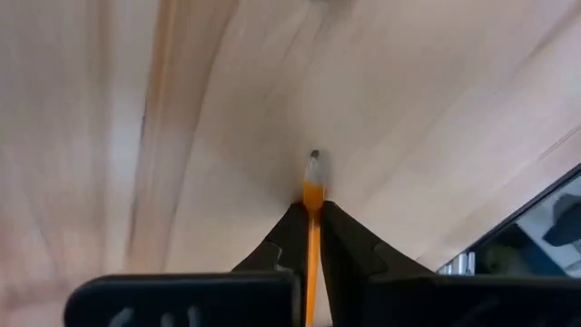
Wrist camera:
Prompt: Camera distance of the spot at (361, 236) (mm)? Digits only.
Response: 76

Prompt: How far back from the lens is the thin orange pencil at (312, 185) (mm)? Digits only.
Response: 97

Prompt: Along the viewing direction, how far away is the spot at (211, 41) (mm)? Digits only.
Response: 56

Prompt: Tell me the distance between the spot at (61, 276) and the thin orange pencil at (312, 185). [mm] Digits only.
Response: 82

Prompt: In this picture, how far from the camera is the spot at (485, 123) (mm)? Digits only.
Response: 104

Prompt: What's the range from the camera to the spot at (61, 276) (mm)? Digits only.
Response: 88

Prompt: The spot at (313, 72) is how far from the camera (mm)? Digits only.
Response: 68

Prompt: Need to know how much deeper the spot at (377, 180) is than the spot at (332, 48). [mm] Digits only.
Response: 42

